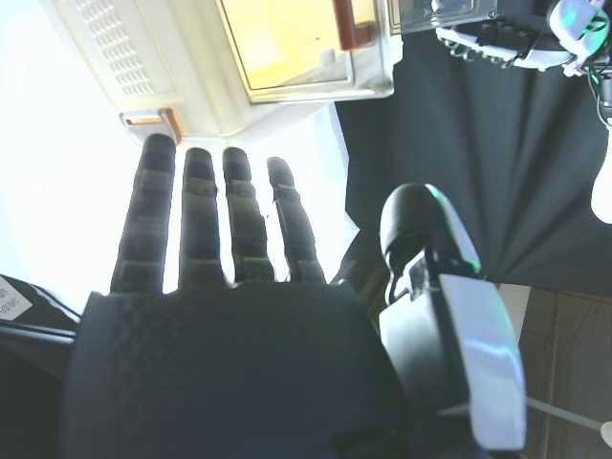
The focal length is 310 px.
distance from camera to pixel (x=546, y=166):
76.5 cm.
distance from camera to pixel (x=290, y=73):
17.5 cm.
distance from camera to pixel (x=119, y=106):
23.6 cm.
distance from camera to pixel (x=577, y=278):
90.1 cm.
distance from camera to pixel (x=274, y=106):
20.5 cm.
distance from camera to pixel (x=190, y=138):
21.4 cm.
